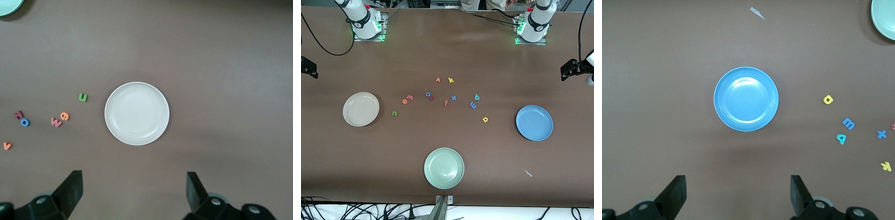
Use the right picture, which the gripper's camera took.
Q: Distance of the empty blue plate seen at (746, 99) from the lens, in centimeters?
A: 56 cm
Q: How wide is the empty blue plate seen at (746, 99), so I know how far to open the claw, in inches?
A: 8 in
